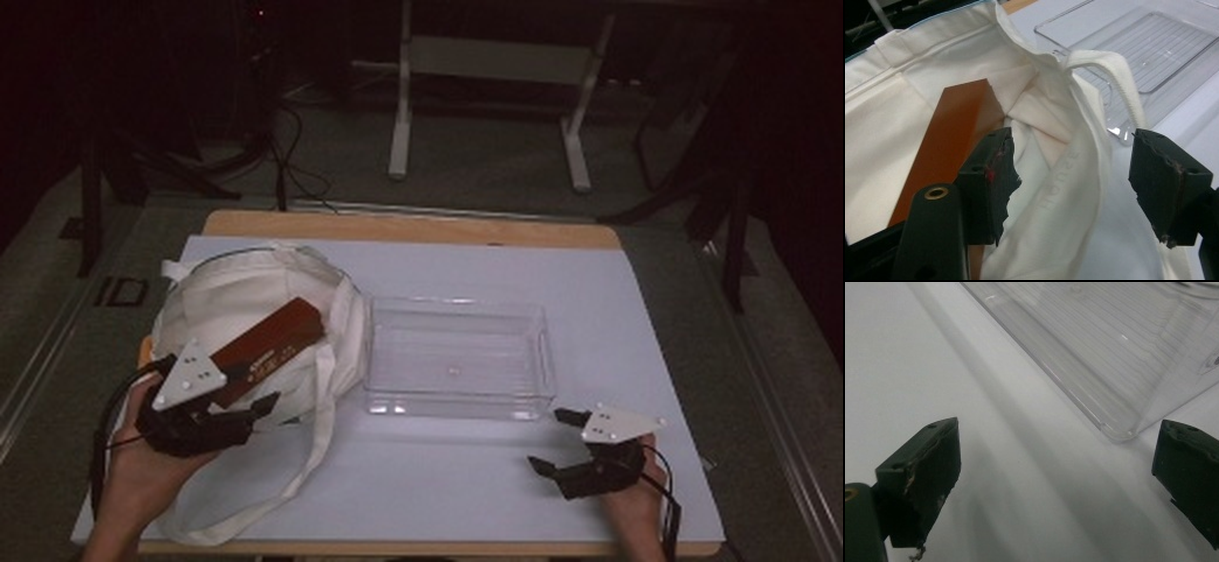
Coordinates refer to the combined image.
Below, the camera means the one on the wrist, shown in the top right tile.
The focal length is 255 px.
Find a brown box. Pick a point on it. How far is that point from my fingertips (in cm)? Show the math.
Where the fingertips would meet: pixel (1071, 157), depth ≈ 11.4 cm
Brown box: pixel (947, 134), depth ≈ 21.3 cm
Ahead = object depth - fingertip depth = 21.3 - 11.4 = 9.9 cm
Right of the fingertips ≈ -9.6 cm
Down from the fingertips ≈ -1.2 cm
Straight-line distance = sqrt(ahead^2 + right^2 + down^2) = sqrt(9.9^2 + (-9.6)^2 + (-1.2)^2) = 13.8 cm
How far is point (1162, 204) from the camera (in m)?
0.08
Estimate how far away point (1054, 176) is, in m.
0.20
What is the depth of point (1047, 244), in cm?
17.6
